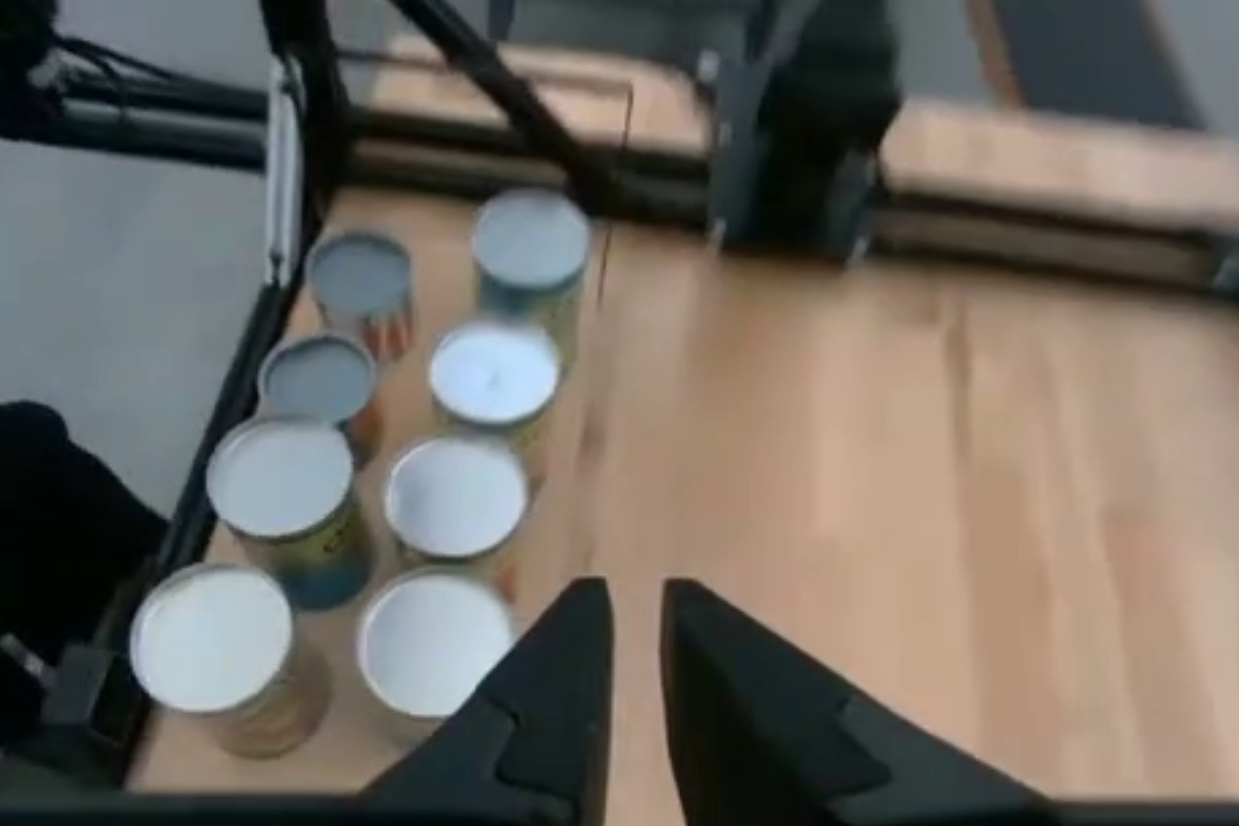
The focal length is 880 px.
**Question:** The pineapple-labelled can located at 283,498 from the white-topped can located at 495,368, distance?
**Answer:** approximately 12.2cm

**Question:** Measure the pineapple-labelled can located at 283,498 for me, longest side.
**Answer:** approximately 10.5cm

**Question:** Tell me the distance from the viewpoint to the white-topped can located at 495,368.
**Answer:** approximately 44.6cm

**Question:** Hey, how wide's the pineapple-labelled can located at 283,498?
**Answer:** approximately 6.0cm

